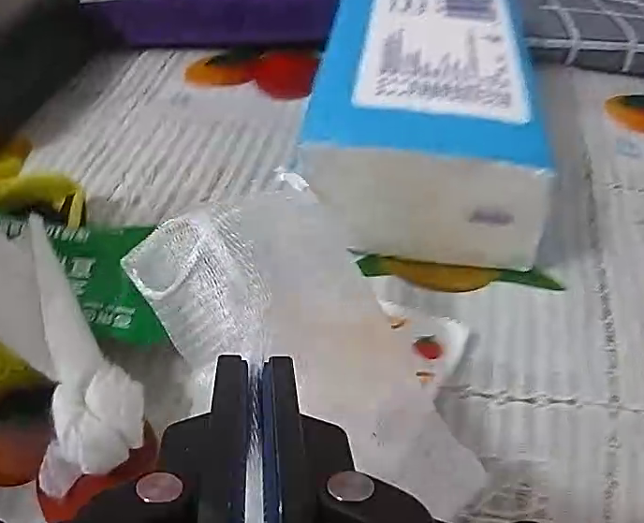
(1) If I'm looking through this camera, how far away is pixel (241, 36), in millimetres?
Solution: Approx. 331 millimetres
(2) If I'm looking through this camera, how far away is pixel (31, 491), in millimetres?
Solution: Approx. 166 millimetres
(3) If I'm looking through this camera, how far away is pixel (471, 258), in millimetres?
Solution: Approx. 220 millimetres
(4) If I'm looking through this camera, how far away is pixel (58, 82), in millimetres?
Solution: Approx. 325 millimetres
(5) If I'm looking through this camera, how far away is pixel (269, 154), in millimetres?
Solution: Approx. 278 millimetres
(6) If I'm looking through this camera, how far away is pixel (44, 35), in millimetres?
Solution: Approx. 299 millimetres
